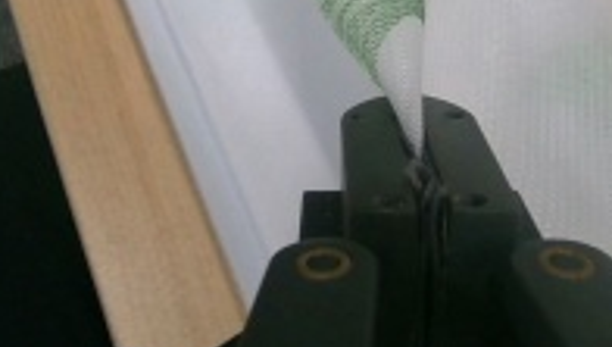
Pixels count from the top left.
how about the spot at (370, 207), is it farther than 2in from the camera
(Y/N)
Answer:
Y
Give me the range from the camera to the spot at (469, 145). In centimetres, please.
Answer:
9.9
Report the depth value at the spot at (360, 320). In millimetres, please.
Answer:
67
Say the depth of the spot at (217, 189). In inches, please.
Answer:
5.8
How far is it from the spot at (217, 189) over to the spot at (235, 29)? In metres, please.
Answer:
0.036
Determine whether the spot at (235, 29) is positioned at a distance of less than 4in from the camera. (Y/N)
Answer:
N
